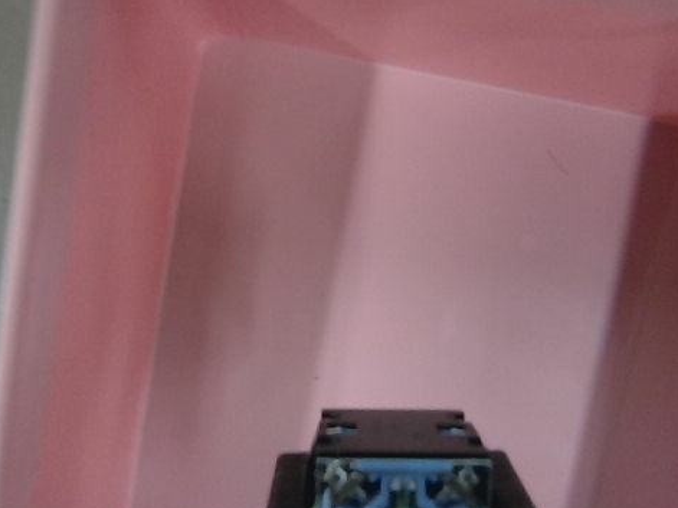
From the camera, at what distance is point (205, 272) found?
22.4 centimetres

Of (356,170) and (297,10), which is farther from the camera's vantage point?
(356,170)

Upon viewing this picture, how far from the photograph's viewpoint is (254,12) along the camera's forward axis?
0.199 metres

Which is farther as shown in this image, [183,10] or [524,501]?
[183,10]

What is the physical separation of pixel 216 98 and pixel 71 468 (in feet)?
0.397

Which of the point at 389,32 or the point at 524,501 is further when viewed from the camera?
the point at 389,32

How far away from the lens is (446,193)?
0.742ft

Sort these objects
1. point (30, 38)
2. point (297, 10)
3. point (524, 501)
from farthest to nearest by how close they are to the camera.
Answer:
1. point (30, 38)
2. point (297, 10)
3. point (524, 501)

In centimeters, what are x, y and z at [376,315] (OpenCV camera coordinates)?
(1.3, 2.1, 22.9)

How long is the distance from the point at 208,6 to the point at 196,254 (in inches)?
3.07

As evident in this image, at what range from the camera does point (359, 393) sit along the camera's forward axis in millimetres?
231

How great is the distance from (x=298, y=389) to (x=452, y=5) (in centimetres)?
13.2

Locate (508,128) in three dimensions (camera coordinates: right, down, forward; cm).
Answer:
(5.7, -4.2, 22.5)

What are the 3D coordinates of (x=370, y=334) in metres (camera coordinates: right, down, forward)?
(0.011, 0.028, 0.229)

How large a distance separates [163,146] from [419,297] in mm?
98

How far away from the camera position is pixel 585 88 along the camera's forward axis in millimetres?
209

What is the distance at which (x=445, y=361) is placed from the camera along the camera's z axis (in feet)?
0.759

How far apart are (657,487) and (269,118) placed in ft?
0.615

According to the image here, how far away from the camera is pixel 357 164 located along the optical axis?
0.224 metres

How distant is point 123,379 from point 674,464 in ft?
0.631

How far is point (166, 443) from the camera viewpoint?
22.8cm

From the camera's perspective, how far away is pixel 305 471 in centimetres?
14.7

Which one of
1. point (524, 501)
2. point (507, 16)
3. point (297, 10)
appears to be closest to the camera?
point (524, 501)
